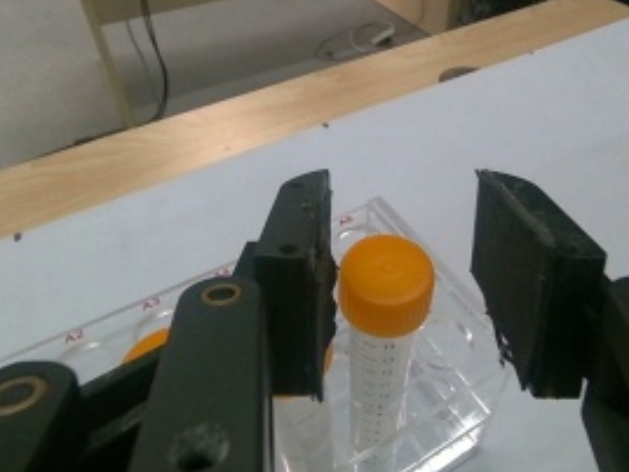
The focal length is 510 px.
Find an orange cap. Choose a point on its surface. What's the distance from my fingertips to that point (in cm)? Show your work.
Where the fingertips would meet: at (396, 215), depth ≈ 11.2 cm
Orange cap: at (388, 271), depth ≈ 9.4 cm
Forward = object depth - fingertip depth = 9.4 - 11.2 = -1.8 cm
Right of the fingertips ≈ -0.3 cm
Down from the fingertips ≈ 1.0 cm
Total distance = √(forward² + right² + down²) = √((-1.8)² + (-0.3)² + 1.0²) = 2.1 cm
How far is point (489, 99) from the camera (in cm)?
37.8
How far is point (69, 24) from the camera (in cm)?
211.1
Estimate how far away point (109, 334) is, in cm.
23.2
